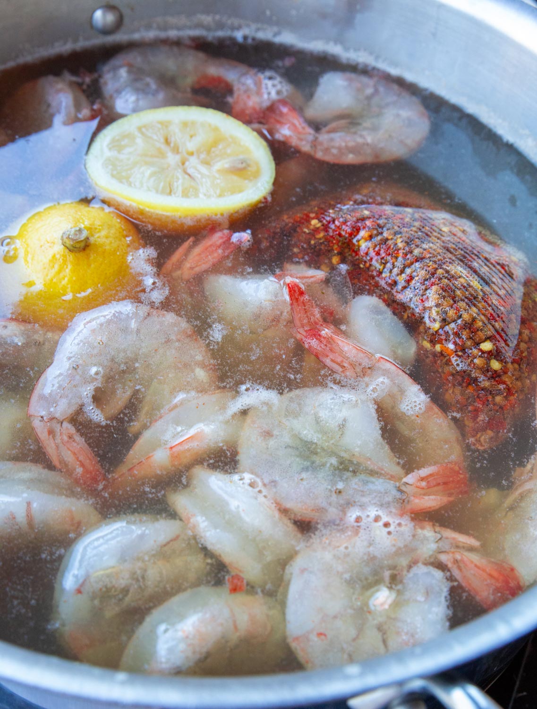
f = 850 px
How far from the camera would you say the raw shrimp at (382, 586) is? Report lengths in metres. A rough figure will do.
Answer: 0.24
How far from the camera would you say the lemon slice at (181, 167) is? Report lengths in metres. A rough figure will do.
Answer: 0.32
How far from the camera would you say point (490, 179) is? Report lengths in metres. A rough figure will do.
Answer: 0.34
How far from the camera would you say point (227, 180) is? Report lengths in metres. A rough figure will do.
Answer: 0.32
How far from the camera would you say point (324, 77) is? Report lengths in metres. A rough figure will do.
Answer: 0.37
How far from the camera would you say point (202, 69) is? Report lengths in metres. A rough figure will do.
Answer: 0.37
